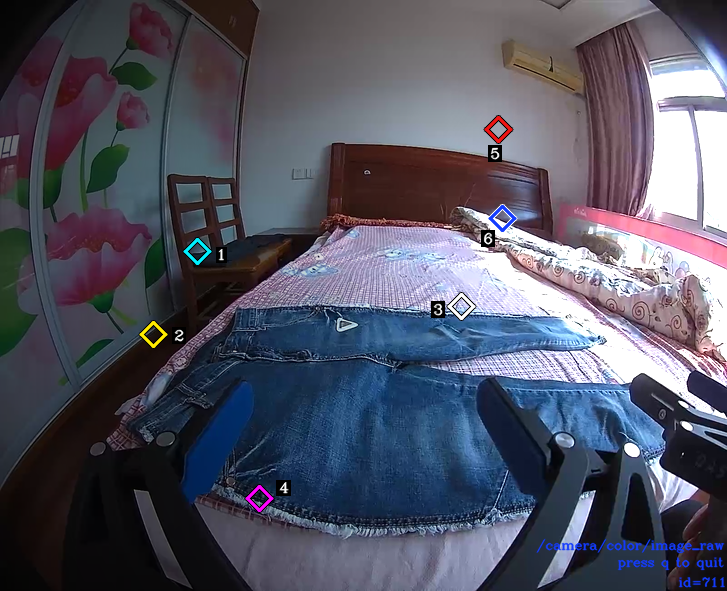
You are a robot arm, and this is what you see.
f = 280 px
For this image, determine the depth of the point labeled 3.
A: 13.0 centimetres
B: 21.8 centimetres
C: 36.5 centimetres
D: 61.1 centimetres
D
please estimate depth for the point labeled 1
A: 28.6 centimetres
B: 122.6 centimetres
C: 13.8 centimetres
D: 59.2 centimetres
B
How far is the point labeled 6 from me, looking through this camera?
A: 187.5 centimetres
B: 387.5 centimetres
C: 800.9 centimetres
A
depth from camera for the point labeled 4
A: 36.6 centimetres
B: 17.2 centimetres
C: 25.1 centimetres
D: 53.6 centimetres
B
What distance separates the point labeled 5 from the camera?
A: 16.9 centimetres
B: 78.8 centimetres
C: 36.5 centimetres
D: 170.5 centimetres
D
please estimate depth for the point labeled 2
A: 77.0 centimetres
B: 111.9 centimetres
B
